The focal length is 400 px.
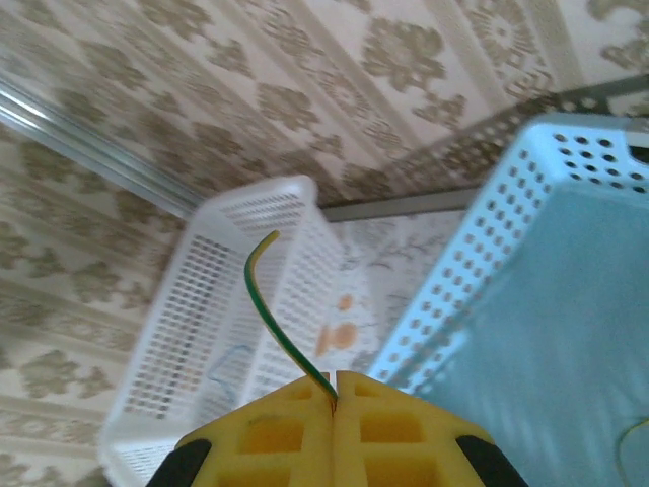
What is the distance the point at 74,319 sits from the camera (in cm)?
58.7

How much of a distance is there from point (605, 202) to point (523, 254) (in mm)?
70

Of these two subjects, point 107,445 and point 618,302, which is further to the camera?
point 107,445

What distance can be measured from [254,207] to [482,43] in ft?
1.072

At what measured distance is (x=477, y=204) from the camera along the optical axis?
0.936ft

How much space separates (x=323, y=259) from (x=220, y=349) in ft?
0.756

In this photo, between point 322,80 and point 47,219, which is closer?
point 322,80

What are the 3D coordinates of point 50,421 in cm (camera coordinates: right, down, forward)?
(-39.8, 25.6, 56.2)

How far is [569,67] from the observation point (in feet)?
0.871

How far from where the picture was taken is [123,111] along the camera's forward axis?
503mm

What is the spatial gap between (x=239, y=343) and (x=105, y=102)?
35.6 centimetres

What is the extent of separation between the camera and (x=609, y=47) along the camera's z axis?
9.66 inches

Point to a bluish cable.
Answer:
(219, 374)

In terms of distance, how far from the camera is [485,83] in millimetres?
299

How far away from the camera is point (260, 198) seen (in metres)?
0.485

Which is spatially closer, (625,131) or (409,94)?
(625,131)

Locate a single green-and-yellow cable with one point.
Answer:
(274, 326)

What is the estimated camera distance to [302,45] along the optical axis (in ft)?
1.044

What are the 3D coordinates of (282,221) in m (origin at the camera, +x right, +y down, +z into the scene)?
(-0.058, -0.028, 0.512)
